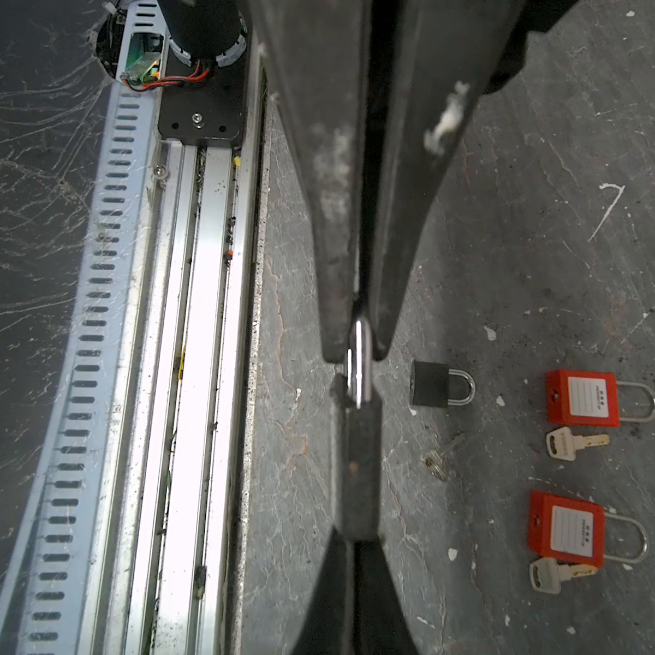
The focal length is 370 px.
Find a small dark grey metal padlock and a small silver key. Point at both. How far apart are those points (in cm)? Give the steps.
Small dark grey metal padlock: at (429, 380), depth ~ 28.3 cm
Small silver key: at (564, 442), depth ~ 29.1 cm
Difference in the image plane ~ 11.8 cm
Depth difference = 29.1 - 28.3 = 0.8 cm
Distance = sqrt(difference in the image plane**2 + depth difference**2) = sqrt(11.8**2 + 0.8**2) = 11.8 cm
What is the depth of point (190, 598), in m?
0.084
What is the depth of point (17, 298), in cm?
28.3
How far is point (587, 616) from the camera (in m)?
0.068
